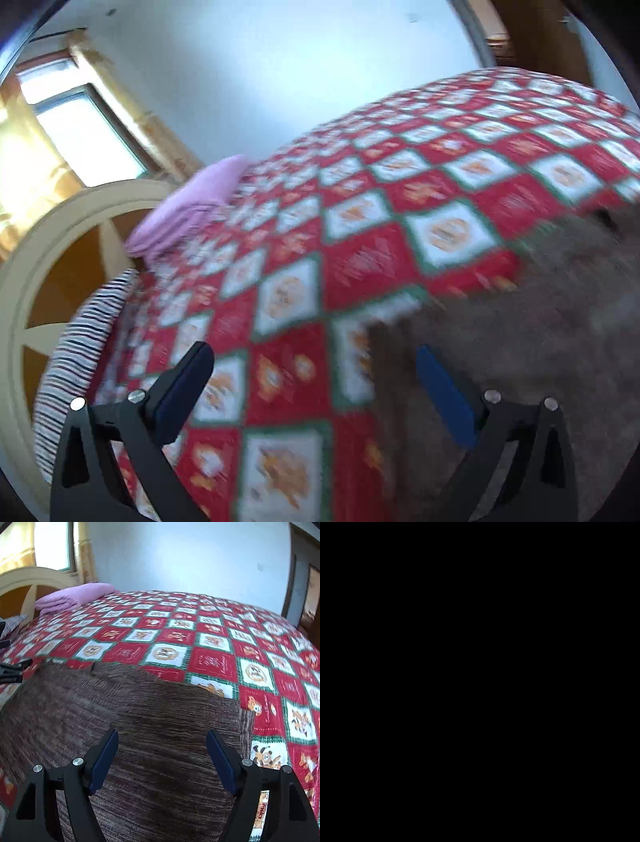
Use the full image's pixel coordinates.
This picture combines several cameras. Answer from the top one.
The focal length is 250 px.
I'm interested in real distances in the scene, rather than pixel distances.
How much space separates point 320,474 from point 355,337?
0.394 ft

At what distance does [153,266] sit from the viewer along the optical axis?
850 mm

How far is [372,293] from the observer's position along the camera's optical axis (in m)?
0.229

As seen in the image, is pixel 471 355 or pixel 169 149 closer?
pixel 471 355

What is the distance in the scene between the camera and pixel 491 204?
8.55 inches

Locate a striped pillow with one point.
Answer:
(83,345)

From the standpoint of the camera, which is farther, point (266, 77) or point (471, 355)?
point (266, 77)

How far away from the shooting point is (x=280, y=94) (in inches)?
57.02

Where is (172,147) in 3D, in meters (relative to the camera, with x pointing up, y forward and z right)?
(0.776, 1.195, -0.868)

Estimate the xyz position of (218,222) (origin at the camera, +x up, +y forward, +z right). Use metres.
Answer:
(0.156, 0.701, -0.290)

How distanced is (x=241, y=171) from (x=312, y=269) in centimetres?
87.9

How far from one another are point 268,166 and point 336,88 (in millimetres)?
1154

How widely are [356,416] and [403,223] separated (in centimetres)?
21.4

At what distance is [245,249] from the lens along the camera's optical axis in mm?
451

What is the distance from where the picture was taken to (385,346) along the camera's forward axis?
185 mm

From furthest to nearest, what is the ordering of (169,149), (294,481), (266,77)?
(266,77)
(169,149)
(294,481)

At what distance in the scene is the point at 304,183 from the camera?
0.525 m

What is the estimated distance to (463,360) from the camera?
5.54 inches
